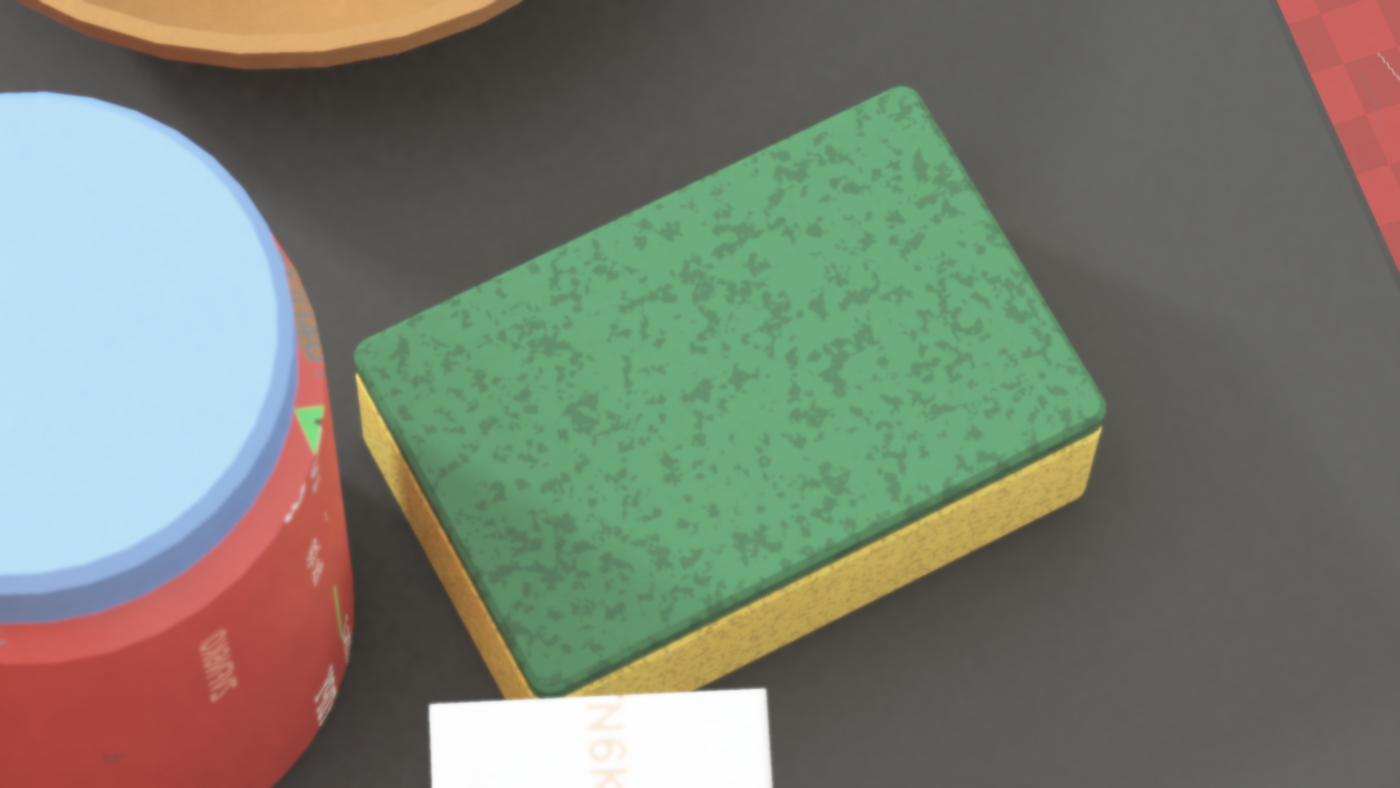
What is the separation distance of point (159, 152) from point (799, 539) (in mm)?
120

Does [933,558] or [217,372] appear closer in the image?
[217,372]

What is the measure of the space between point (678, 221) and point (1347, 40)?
3.260ft

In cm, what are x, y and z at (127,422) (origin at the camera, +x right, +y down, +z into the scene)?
(-7.4, 0.4, 61.2)

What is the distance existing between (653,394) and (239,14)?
0.330 feet

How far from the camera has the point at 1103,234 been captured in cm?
74.9

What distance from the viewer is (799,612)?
0.710 m

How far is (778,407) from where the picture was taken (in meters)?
0.701

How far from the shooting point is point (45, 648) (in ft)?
2.034

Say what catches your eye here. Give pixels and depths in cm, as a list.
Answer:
- sponge (730, 413): 70.0 cm

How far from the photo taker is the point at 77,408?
0.613m

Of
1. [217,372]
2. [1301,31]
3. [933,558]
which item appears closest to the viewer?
[217,372]

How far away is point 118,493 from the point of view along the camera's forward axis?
0.609 meters

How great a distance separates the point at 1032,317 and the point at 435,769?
0.198m

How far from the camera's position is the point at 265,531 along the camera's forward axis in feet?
2.058

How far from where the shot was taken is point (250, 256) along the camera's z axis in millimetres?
622

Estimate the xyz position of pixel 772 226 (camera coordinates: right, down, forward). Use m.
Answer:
(0.011, -0.025, 0.712)

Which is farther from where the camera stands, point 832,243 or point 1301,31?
point 1301,31
